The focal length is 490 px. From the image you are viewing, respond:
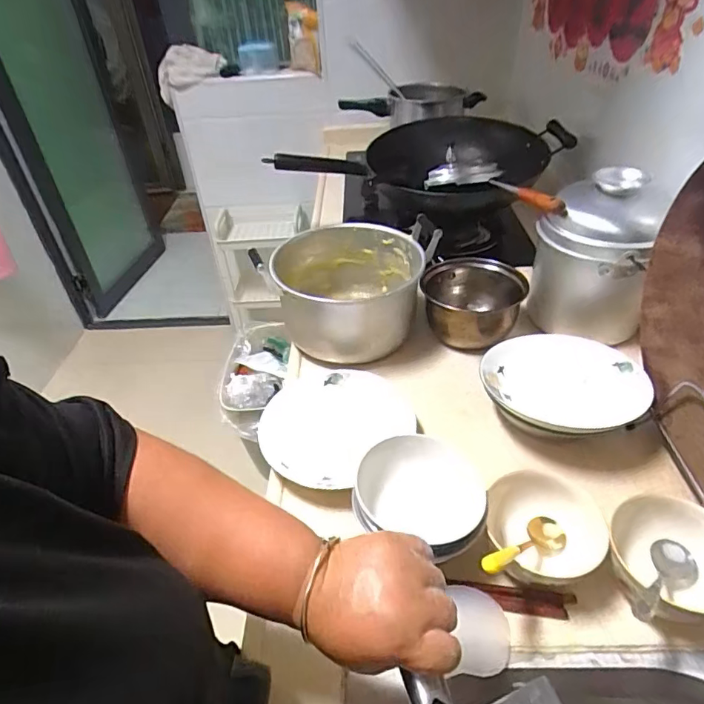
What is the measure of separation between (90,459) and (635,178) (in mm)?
748

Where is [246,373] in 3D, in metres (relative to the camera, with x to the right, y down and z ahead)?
(-0.220, 0.046, 1.018)

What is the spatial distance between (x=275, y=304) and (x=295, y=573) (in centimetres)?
167.0

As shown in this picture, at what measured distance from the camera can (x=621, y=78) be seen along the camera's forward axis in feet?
2.981

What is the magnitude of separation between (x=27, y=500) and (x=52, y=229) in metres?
2.377

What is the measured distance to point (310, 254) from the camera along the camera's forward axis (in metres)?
0.867

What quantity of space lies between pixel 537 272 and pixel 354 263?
0.318 meters

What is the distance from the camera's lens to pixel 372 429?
657 millimetres

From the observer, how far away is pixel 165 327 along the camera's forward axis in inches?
104.55

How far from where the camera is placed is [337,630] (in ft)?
1.033

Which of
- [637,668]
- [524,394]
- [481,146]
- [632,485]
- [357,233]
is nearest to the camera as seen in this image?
[637,668]

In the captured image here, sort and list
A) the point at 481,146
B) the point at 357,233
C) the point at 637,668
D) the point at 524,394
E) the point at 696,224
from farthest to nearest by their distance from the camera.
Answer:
the point at 481,146 > the point at 357,233 > the point at 524,394 > the point at 696,224 > the point at 637,668

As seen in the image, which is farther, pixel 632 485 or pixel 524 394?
pixel 524 394

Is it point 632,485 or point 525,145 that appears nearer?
point 632,485

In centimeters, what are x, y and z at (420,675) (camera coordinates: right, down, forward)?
(4.4, 20.8, 31.3)

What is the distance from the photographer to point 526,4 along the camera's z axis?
1399 millimetres

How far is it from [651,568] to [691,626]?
0.190ft

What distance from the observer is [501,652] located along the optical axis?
43.9 cm

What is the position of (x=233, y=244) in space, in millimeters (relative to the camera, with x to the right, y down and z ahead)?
(-454, -414, 1871)

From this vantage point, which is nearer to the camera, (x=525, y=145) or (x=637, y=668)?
(x=637, y=668)

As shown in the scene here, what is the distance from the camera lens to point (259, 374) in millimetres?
1004

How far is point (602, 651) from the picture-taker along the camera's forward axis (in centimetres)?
44.8

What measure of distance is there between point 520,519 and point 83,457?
0.433 m
